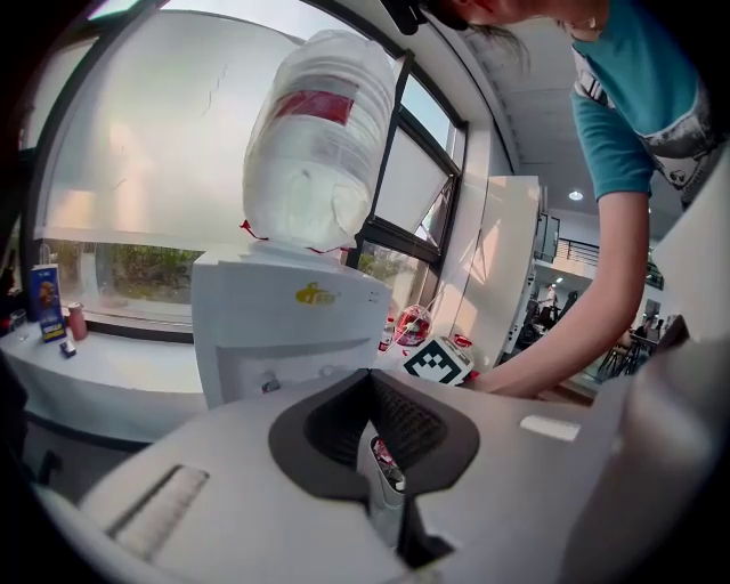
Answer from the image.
How far from the camera would you say the spot at pixel column 431, row 306 is? -> Approximately 59.1 inches.
Give the depth of the spot at pixel column 299, row 346 relative to the camera. -> Approximately 8.7 inches.
What's nearer the camera in this picture, the spot at pixel column 278, row 335 or the spot at pixel column 457, row 286? -> The spot at pixel column 278, row 335.
How far do you reckon the spot at pixel column 457, row 286 is from the spot at pixel column 299, row 346? -> Approximately 55.1 inches.
Does the gap between the lens and the spot at pixel column 374, row 260 exceed 100 inches? -> Nope.
